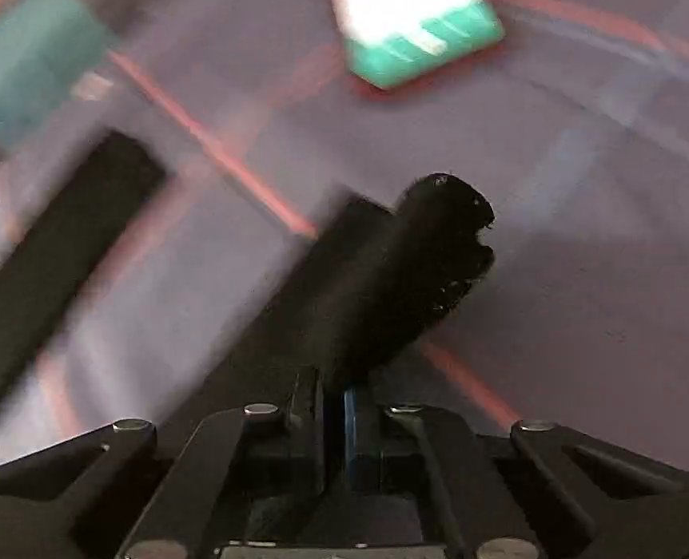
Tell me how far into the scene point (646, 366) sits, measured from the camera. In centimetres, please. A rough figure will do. 16 cm
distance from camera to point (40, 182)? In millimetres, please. 389 mm
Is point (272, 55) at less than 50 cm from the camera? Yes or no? yes
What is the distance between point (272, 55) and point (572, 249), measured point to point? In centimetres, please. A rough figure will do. 21 cm
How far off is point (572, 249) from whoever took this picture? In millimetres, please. 195 mm
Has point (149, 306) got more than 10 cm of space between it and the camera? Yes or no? yes
